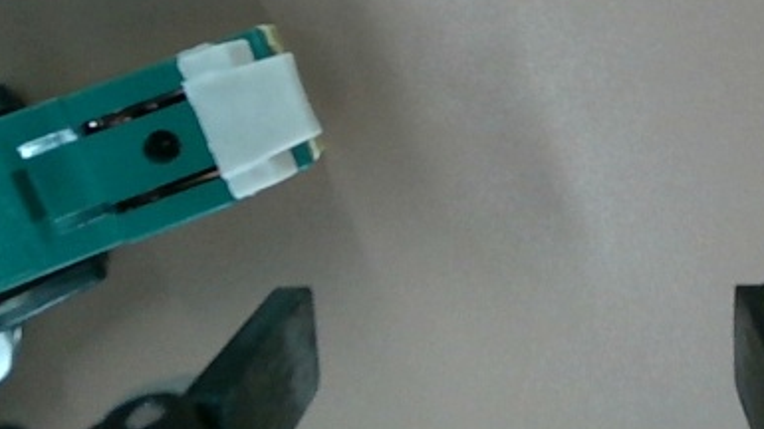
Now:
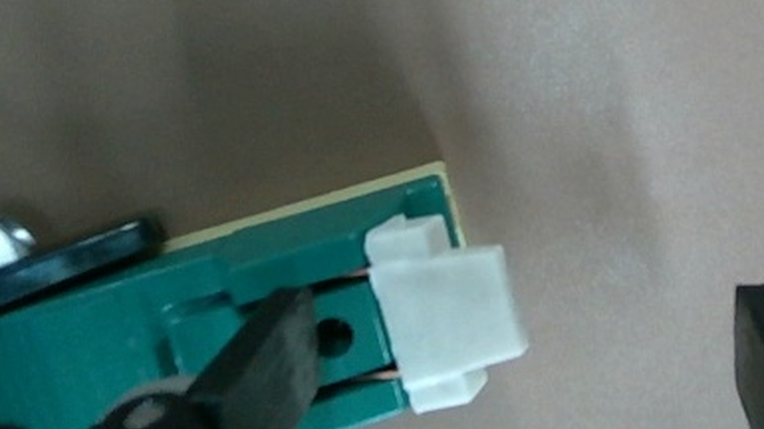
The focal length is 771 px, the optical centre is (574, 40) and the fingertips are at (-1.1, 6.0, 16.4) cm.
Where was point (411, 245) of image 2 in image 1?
[216, 59]
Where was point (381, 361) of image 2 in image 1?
[207, 163]
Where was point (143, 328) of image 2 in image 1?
[2, 163]
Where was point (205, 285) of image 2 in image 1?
[52, 121]
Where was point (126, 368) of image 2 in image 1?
out of view
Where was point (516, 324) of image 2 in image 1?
[308, 112]
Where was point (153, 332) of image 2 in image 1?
[10, 165]
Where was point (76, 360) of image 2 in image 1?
out of view
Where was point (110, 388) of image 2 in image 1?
out of view
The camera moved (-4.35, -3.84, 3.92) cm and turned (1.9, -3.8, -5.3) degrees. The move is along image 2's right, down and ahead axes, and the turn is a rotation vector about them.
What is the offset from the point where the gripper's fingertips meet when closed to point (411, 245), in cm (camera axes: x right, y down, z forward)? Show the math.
Same point in image 1: (216, 59)
Lens distortion: small
Without the rotation = (216, 59) rotated by (-1.9, 3.8, 5.3) degrees = (275, 54)
Disparity in y = 54 - 245 = -191 px
Pixels from centre = 54 - 40 = 14 px
Depth = (focal length * move down - pixels from centre * move ahead) / disparity = (771 * (-3.84) - 14 * 3.92) / (-191) = (-2960.64 - 54.88) / (-191) = -3015.52 / (-191) = 15.8 cm
Right of the camera = (x - centre x) * depth / focal length = (411 - 574) * 15.8 / 771 = -3.3 cm
Down from the camera = (y - centre y) * depth / focal length = (245 - 40) * 15.8 / 771 = 4.2 cm
Offset = (right, down, depth) - fingertips = (-3.3, 4.2, 15.8) - (-1.1, 6.0, 16.4) = (-2.2, -1.8, -0.6) cm
If I closed now, would that point be between the fingertips? no
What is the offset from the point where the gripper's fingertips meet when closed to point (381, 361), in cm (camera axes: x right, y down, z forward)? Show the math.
Same point in image 1: (207, 163)
Lens distortion: small
Without the rotation = (207, 163) rotated by (-1.9, 3.8, 5.3) degrees = (256, 154)
Disparity in y = 154 - 361 = -207 px
Pixels from centre = 154 - 40 = 114 px
Depth = (focal length * move down - pixels from centre * move ahead) / disparity = (771 * (-3.84) - 114 * 3.92) / (-207) = (-2960.64 - 446.88) / (-207) = -3407.52 / (-207) = 16.5 cm
Right of the camera = (x - centre x) * depth / focal length = (381 - 574) * 16.5 / 771 = -4.1 cm
Down from the camera = (y - centre y) * depth / focal length = (361 - 40) * 16.5 / 771 = 6.9 cm
Offset = (right, down, depth) - fingertips = (-4.1, 6.9, 16.5) - (-1.1, 6.0, 16.4) = (-3.0, 0.9, 0.1) cm
If I closed now, would that point be between the fingertips? maybe
